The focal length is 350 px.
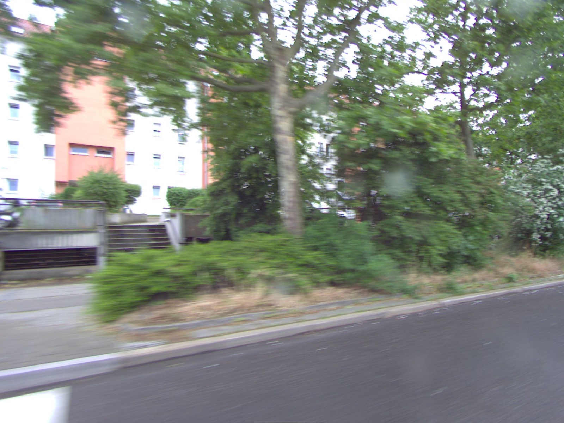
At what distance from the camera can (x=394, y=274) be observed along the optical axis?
651 cm

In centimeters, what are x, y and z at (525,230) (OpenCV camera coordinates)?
(750, 55, 1057)

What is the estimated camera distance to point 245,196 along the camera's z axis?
14338 millimetres

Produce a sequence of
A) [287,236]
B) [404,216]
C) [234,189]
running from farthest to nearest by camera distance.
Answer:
[234,189] > [404,216] > [287,236]

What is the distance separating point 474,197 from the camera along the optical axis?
744 cm

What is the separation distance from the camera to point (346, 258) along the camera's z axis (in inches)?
228

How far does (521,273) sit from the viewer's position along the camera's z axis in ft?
28.0

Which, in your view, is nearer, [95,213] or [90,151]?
[95,213]

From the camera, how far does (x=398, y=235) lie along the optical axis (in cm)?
771

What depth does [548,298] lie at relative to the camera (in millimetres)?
6540

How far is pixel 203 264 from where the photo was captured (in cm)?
523

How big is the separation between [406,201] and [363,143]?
162cm

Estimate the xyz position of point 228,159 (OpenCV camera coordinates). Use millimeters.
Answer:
(-2145, -2005, 13892)

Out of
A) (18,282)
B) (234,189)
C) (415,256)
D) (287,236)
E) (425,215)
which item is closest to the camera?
(287,236)

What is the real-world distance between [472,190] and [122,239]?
12.9 metres

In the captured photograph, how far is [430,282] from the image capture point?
22.5 ft

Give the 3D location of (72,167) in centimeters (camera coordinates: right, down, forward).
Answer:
(-1613, -325, 2698)

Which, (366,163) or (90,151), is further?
(90,151)

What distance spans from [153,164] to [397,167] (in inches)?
1070

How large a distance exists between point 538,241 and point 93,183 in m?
19.1

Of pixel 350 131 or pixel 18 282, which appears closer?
pixel 350 131

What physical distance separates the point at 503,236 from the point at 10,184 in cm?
3079

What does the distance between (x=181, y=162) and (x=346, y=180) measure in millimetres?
27353
